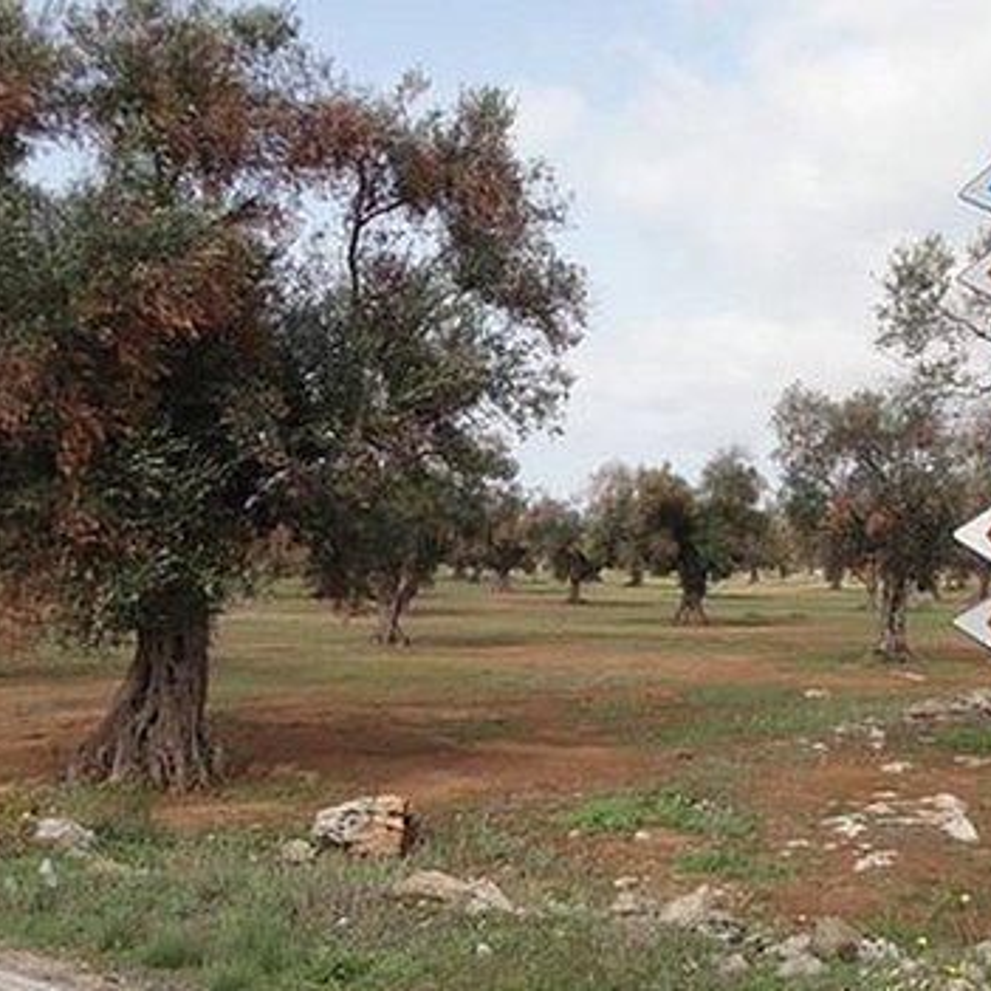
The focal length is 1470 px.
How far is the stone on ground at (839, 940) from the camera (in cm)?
831.2
